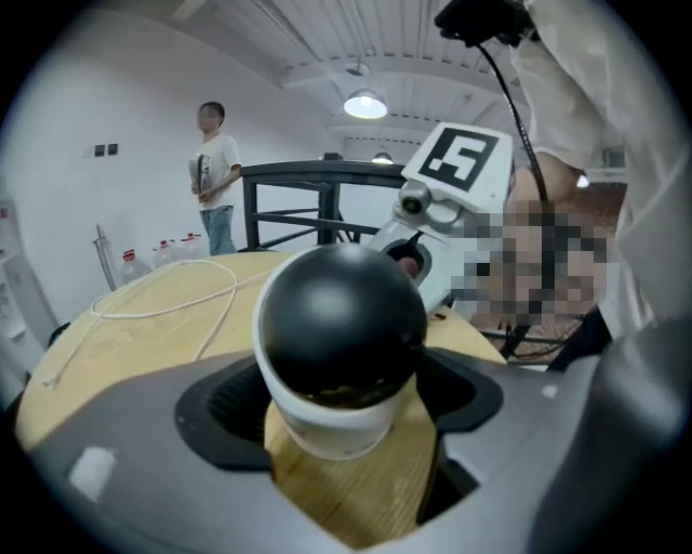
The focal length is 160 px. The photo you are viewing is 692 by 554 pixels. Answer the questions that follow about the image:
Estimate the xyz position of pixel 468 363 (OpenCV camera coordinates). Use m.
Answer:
(0.077, 0.057, 0.079)

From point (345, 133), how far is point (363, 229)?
191.76 inches

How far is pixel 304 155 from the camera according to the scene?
105.83 inches

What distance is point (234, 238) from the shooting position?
183.7 centimetres

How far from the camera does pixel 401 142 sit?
3890mm

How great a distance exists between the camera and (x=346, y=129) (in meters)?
3.327

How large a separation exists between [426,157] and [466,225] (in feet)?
0.204

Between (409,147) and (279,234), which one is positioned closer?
(279,234)

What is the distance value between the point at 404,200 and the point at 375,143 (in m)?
5.583

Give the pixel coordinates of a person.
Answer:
[215,174]

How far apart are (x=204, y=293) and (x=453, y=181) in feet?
0.977

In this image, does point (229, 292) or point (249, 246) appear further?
point (249, 246)

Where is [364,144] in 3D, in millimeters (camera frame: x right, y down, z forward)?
(577, -3899, 4173)

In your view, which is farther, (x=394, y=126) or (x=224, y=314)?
(x=394, y=126)

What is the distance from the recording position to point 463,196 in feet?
0.285

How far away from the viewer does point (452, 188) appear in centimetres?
9.2

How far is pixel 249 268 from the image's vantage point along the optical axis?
26.9 cm

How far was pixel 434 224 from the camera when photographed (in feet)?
0.391
